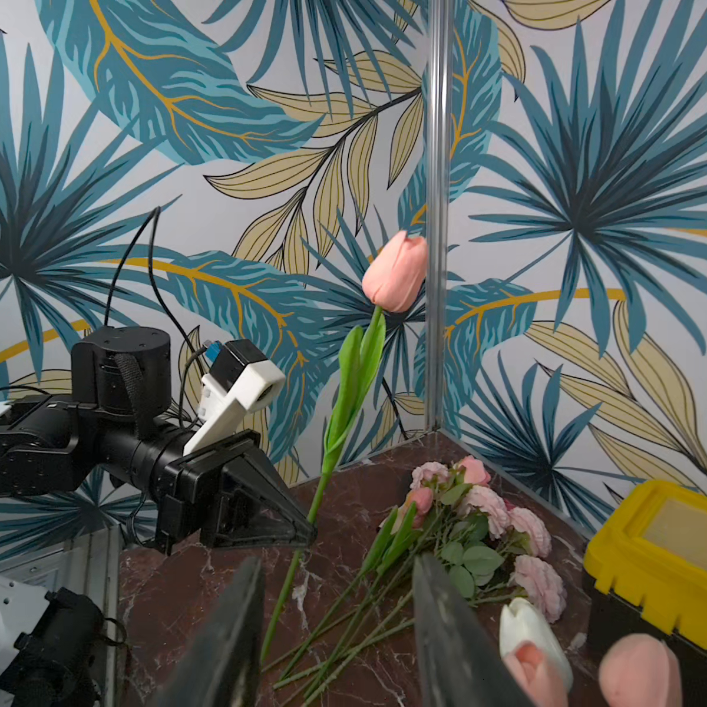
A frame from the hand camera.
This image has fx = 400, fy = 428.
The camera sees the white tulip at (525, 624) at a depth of 22.8 cm.
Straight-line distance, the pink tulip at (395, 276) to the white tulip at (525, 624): 20.1 cm.
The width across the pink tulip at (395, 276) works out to 3.0 cm.
